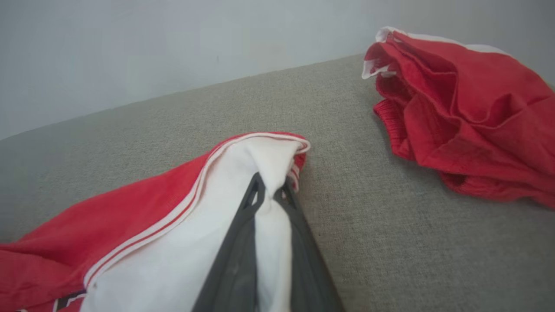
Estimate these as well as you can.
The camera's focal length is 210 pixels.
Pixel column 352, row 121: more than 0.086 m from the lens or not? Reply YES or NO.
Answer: YES
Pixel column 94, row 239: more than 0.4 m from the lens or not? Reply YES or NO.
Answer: NO
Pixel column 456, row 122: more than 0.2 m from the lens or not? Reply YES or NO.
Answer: NO
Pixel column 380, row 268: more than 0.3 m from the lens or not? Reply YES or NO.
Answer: NO
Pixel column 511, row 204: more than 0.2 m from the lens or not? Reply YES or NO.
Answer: NO
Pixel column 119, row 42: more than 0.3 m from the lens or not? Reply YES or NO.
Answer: YES
